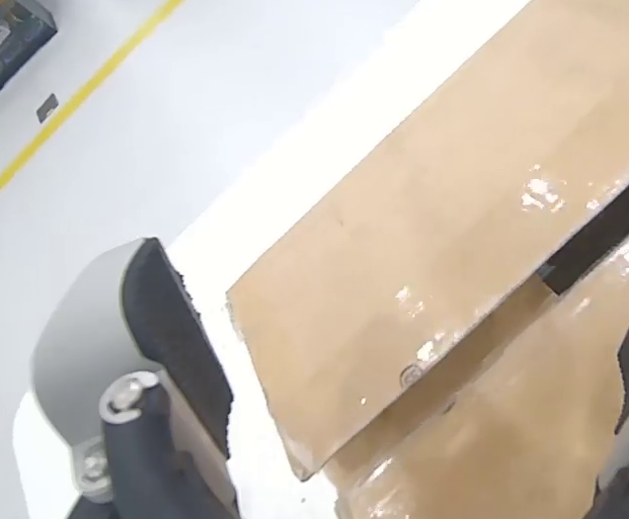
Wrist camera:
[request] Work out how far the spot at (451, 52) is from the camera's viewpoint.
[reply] The camera is 43.9cm from the spot at (451, 52).
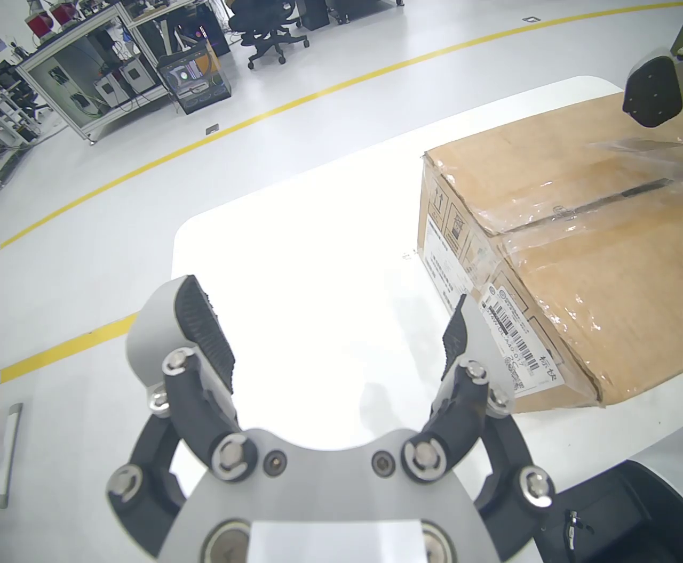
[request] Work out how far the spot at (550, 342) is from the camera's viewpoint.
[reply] The camera is 15.3cm from the spot at (550, 342).
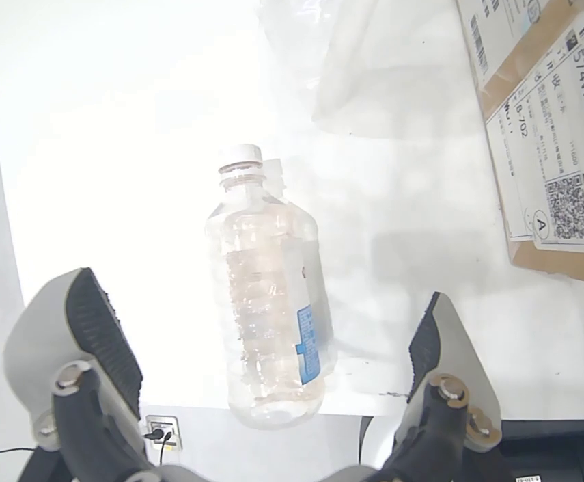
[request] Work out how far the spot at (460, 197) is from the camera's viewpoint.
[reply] The camera is 22.9cm from the spot at (460, 197).
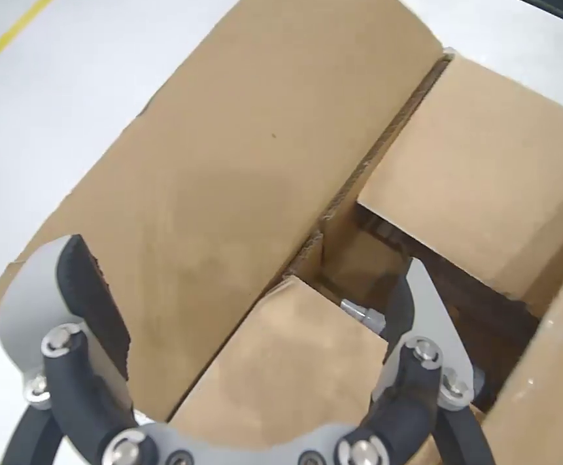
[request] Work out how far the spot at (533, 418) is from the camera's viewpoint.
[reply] The camera is 14.9cm from the spot at (533, 418).
